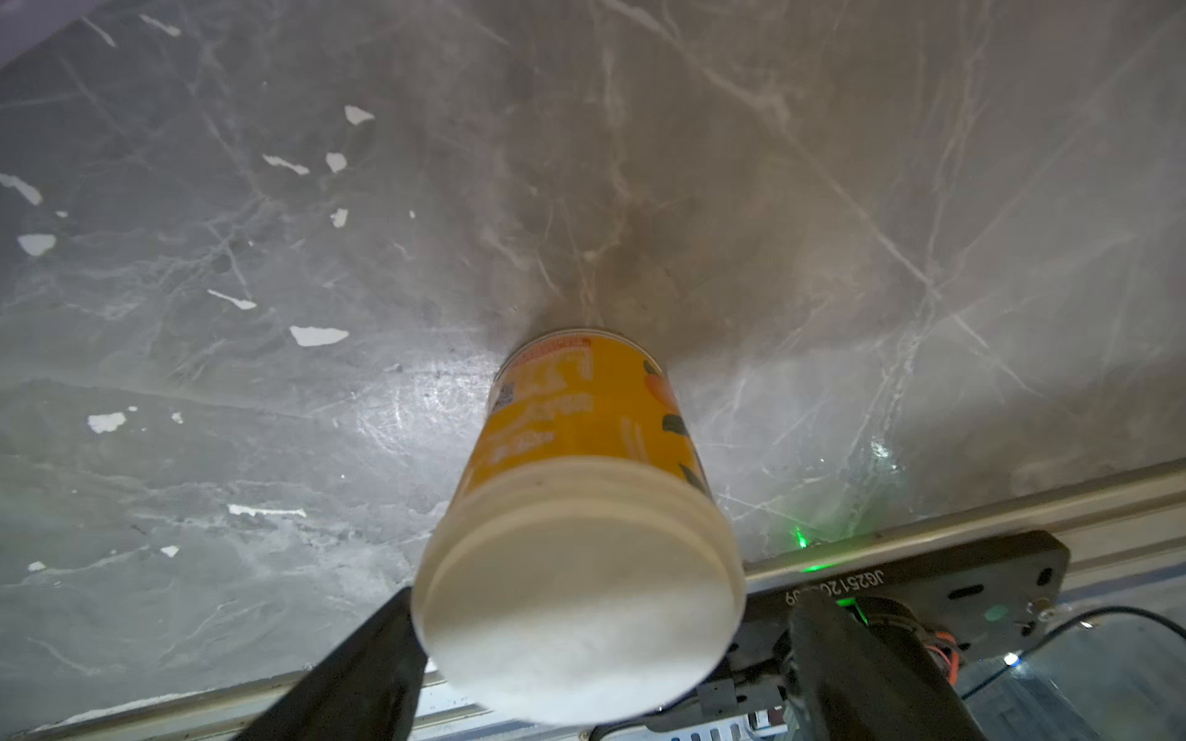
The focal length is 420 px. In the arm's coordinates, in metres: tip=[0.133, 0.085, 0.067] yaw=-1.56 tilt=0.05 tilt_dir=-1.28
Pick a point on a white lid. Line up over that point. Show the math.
White lid: pixel (578, 598)
Going straight down, the gripper lands at: (606, 609)
Gap right in the image ≈ -0.006 m
Gap up in the image ≈ 0.018 m
Image right, in the arm's axes = (cos(yaw), sin(yaw)) = (cos(-1.56), sin(-1.56)) = (0.011, -1.000)
Image up, in the arm's axes = (-sin(yaw), cos(yaw)) = (1.000, 0.011)
Move = gap right * image right + gap up * image up = -0.006 * (0.011, -1.000) + 0.018 * (1.000, 0.011) = (0.018, 0.006) m
Target = tip + move = (0.133, 0.085) + (0.018, 0.006) = (0.151, 0.091) m
Length of the move = sqrt(0.018^2 + 0.006^2) = 0.019 m
Lined up already (within 0.02 m)? 0.019 < 0.02, so yes
